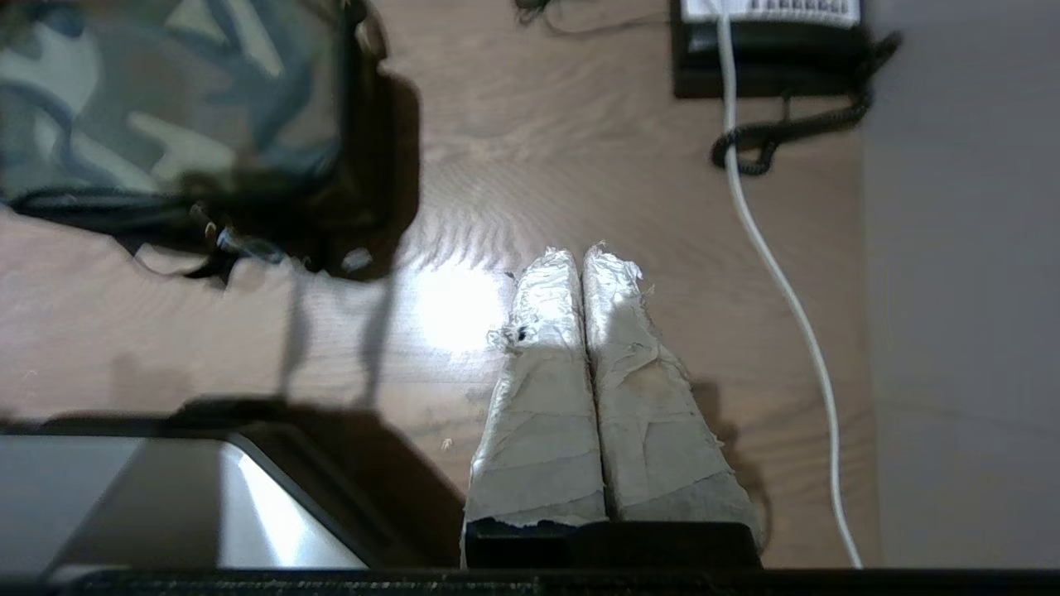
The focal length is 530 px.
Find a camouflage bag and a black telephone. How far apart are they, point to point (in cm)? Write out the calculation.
Camouflage bag: pixel (193, 108), depth ≈ 46.2 cm
Black telephone: pixel (807, 52), depth ≈ 56.8 cm
Offset across the image ≈ 60.2 cm
Depth offset = 56.8 - 46.2 = 10.6 cm
Distance = √(offset across the image² + depth offset²) = √(60.2² + 10.6²) = 61.1 cm
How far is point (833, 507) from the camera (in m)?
0.598
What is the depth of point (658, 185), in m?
0.627
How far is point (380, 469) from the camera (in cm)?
61.1
